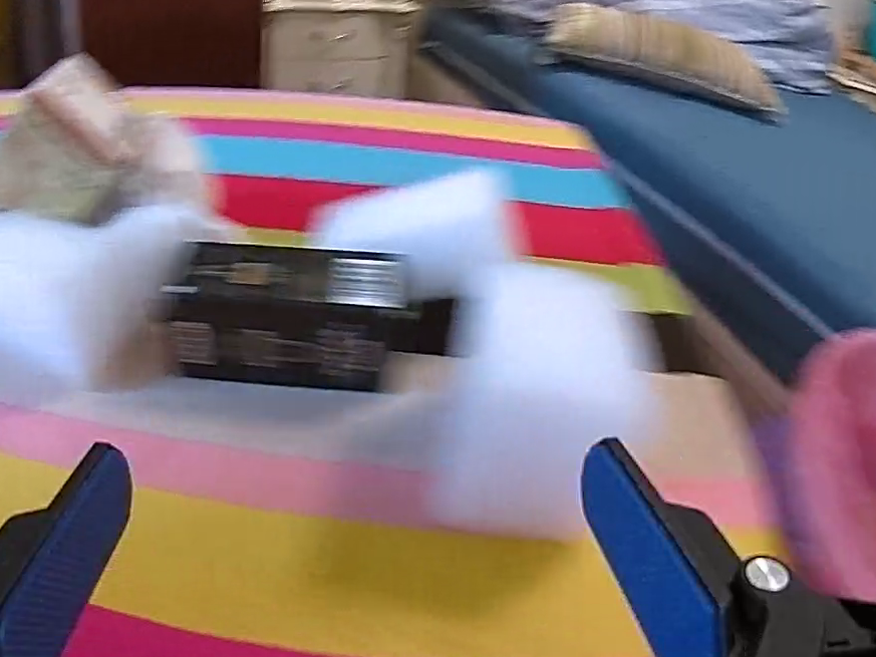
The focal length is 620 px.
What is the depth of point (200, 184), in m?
0.282
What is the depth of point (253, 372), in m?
0.224
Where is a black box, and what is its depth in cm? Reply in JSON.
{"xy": [299, 316], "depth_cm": 20.9}
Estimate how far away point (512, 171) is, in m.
0.408
